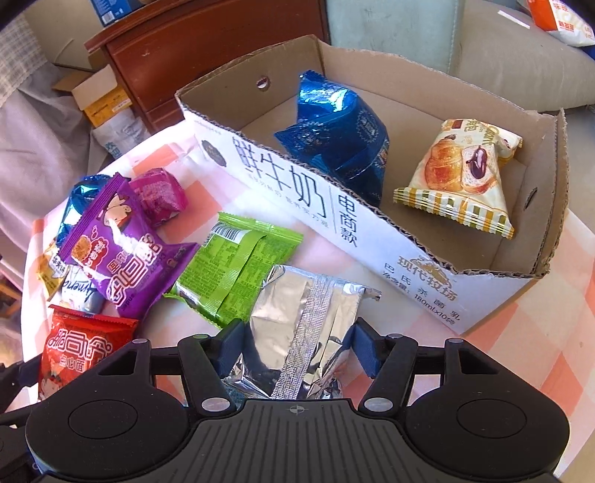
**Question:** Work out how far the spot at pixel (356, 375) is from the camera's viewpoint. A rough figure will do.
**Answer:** roughly 6 in

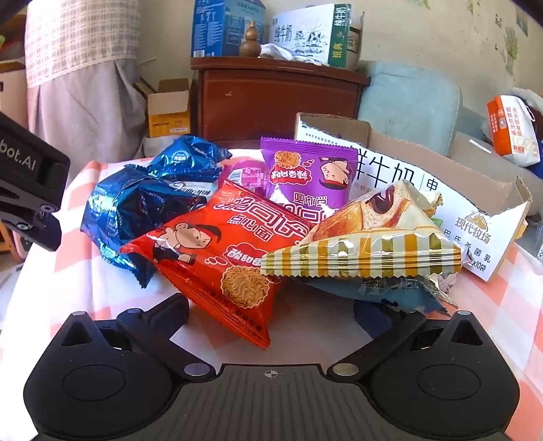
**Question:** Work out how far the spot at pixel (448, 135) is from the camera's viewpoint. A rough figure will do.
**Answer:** roughly 16 in

